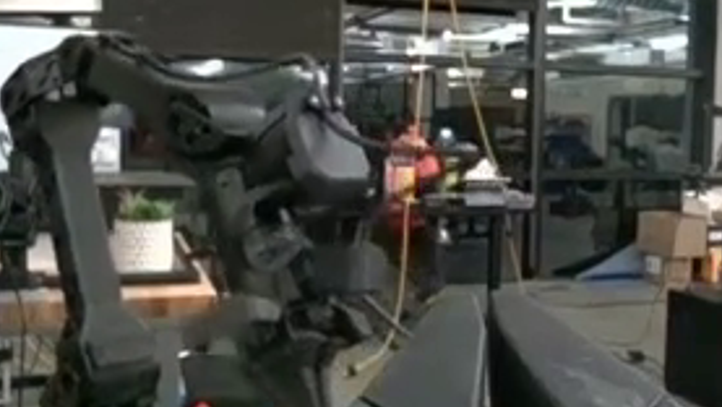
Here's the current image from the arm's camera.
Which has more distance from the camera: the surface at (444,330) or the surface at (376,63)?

the surface at (376,63)

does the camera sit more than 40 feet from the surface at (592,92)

nope

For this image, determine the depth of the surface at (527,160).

around 16.8 feet

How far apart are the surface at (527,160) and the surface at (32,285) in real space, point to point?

around 12.5 feet

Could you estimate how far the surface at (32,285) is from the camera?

around 5.7 feet

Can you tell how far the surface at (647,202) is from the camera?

around 17.3 feet

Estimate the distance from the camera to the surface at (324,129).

around 1.9 feet

